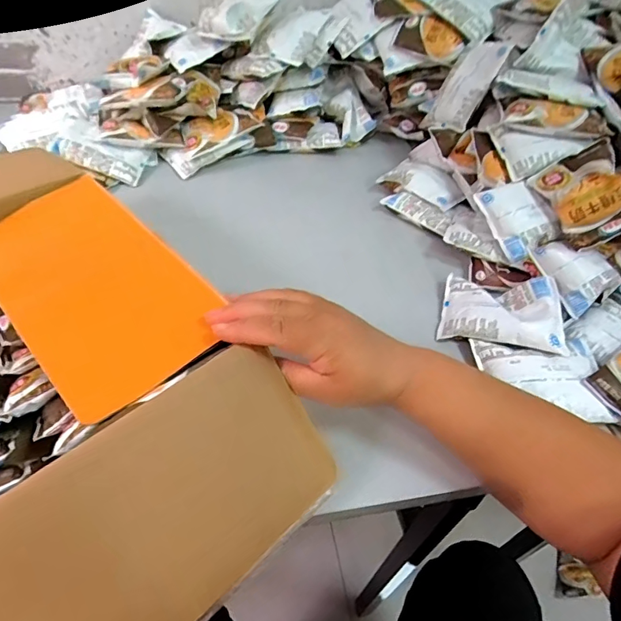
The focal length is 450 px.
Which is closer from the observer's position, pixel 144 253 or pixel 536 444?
pixel 536 444

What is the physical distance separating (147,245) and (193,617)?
28.4cm

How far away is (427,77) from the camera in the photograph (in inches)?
28.00

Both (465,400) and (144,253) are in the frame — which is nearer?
(465,400)

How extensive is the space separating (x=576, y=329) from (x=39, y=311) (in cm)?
52.2

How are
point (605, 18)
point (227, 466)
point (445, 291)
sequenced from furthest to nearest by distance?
point (605, 18) > point (445, 291) > point (227, 466)

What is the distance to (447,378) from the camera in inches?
13.97

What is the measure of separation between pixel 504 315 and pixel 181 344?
1.078 feet

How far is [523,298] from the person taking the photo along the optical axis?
0.499 metres

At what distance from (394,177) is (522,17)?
0.279 meters

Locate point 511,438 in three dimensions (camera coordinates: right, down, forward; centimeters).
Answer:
(15.5, 9.9, 34.7)

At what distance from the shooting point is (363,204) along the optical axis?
26.39 inches

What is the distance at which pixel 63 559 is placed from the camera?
263 mm

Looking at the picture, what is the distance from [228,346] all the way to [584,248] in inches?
16.73

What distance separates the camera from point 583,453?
0.335m

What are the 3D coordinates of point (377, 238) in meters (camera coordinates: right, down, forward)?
(0.091, -0.099, 0.613)

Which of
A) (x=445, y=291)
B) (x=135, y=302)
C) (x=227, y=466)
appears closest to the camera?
(x=227, y=466)

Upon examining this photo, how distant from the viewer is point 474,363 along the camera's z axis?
1.526ft

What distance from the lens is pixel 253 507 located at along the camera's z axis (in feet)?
1.069

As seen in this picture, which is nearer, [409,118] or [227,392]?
[227,392]

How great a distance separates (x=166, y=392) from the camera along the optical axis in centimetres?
31.3

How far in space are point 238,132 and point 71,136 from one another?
0.769 feet

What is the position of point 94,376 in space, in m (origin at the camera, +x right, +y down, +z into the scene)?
(-0.155, 0.047, 0.322)
